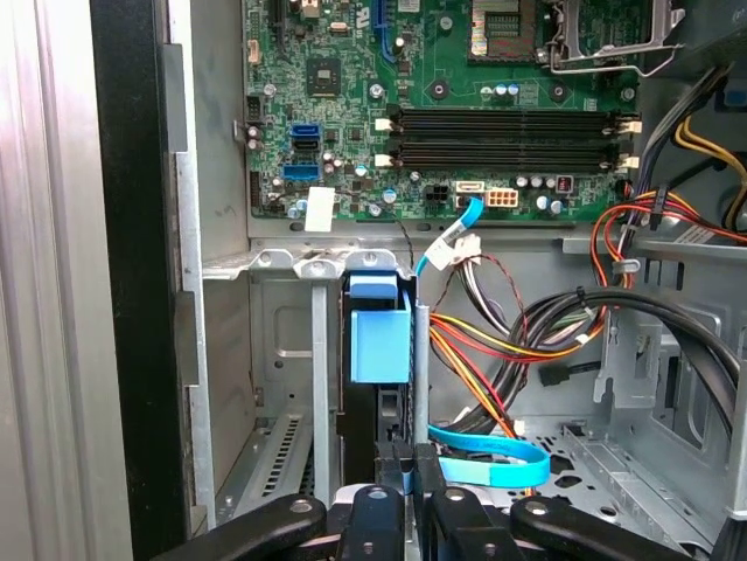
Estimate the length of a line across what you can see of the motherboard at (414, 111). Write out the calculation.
Real size: about 24.0 cm
Opposite edges: (246, 111), (634, 111)
Apparent size = 634 - 246 = 388 px
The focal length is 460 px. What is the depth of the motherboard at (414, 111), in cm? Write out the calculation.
Distance = focal length * real size / apparent size = 460 * 24.0 / 388 = 28.5 cm
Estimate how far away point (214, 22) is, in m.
0.23
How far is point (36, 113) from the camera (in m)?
0.30
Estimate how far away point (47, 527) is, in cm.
34.5
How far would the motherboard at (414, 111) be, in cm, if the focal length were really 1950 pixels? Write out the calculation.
Distance = focal length * real size / apparent size = 1950 * 24.0 / 388 = 120.6 cm
